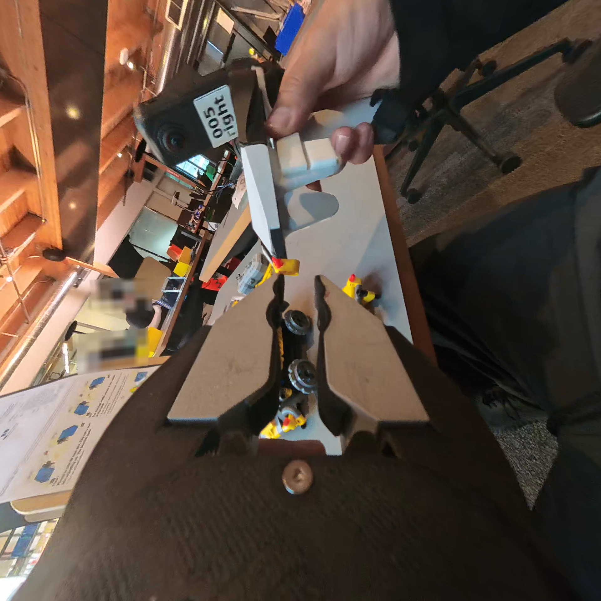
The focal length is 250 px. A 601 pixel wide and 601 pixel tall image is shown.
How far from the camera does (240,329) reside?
0.09 m

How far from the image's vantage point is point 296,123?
0.519 feet

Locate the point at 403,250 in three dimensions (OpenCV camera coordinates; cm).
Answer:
(11.5, -5.5, 28.1)

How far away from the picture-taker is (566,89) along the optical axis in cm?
22.9

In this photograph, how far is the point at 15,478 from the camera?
451 mm

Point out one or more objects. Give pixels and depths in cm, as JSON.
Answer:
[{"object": "printed sheet", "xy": [48, 432], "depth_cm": 52.0}, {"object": "chair", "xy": [455, 114], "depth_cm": 98.5}]

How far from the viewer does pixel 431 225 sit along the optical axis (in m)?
1.11

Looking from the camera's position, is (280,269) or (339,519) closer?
(339,519)

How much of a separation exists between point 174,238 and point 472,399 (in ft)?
15.52

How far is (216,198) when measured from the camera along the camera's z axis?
1.10 meters

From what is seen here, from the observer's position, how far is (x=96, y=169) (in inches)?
166.78

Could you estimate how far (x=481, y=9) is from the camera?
16.2 centimetres

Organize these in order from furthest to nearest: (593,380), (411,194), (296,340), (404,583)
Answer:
(411,194)
(296,340)
(593,380)
(404,583)

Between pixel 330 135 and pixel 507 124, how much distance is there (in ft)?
4.16

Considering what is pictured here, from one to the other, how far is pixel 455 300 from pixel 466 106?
142.1cm

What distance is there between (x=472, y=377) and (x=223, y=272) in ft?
5.12

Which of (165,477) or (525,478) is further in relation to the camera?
(525,478)

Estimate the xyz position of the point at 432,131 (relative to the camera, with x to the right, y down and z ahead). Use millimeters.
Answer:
(559, -718, 1071)
